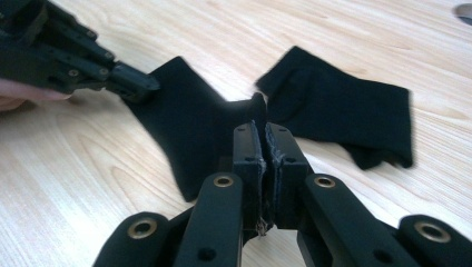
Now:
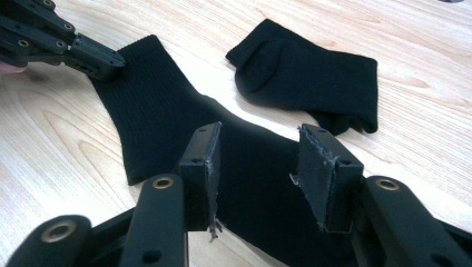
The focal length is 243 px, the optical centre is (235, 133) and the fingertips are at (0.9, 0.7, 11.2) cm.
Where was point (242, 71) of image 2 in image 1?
[272, 100]
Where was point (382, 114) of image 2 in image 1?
[419, 148]
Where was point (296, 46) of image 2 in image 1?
[326, 74]
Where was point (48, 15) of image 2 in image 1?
[92, 45]
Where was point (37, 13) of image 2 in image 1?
[83, 44]
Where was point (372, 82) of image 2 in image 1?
[405, 113]
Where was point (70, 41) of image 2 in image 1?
[111, 68]
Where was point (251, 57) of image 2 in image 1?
[281, 85]
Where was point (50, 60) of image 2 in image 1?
[94, 86]
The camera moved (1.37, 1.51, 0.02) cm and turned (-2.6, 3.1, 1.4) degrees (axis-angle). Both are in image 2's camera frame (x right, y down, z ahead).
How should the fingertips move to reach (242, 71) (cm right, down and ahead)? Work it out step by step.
Match in image 1: (272, 100)
Lens distortion: small
Without the rotation = (272, 100) rotated by (2.6, -3.1, -1.4) degrees = (258, 88)
Parallax in y = 88 - 71 = 17 px
Pixels from centre = 88 - 133 = -45 px
Depth = (focal length × move down - pixels from centre × move ahead) / parallax = (243 × 1.51 - (-45) × 0.02) / 17 = (366.93 - (-0.9)) / 17 = 367.83 / 17 = 21.6 cm
Right of the camera = (x - centre x) × depth / focal length = (242 - 235) × 21.6 / 243 = 0.6 cm
Down from the camera = (y - centre y) × depth / focal length = (71 - 133) × 21.6 / 243 = -5.5 cm
From the fingertips = (right, down, depth) - fingertips = (0.6, -5.5, 21.6) - (0.9, 0.7, 11.2) = (-0.3, -6.2, 10.4) cm
Between the fingers? no
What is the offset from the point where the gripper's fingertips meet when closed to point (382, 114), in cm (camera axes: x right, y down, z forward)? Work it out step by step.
Match in image 1: (419, 148)
Lens distortion: small
Without the rotation = (419, 148) rotated by (2.6, -3.1, -1.4) degrees = (399, 132)
Parallax in y = 132 - 114 = 18 px
Pixels from centre = 132 - 133 = -1 px
Depth = (focal length × move down - pixels from centre × move ahead) / parallax = (243 × 1.51 - (-1) × 0.02) / 18 = (366.93 - (-0.02)) / 18 = 366.95 / 18 = 20.4 cm
Right of the camera = (x - centre x) × depth / focal length = (382 - 235) × 20.4 / 243 = 12.3 cm
Down from the camera = (y - centre y) × depth / focal length = (114 - 133) × 20.4 / 243 = -1.6 cm
From the fingertips = (right, down, depth) - fingertips = (12.3, -1.6, 20.4) - (0.9, 0.7, 11.2) = (11.4, -2.3, 9.2) cm
Between the fingers? no
